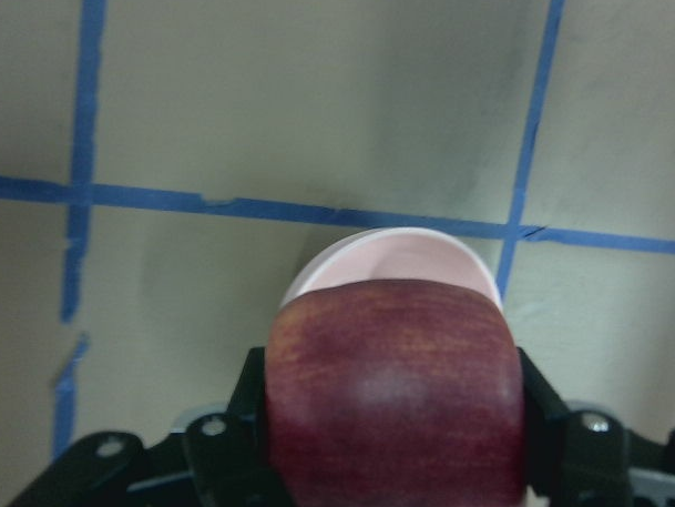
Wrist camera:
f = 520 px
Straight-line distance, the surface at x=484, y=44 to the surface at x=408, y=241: 12 centimetres.
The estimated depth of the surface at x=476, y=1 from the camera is 28 centimetres.
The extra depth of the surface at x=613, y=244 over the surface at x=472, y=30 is 7 centimetres.
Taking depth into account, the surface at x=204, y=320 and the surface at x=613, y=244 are 27 centimetres apart.
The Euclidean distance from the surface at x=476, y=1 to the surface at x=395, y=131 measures 8 centimetres.
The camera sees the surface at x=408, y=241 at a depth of 27 centimetres.
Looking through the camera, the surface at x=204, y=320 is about 27 centimetres away.
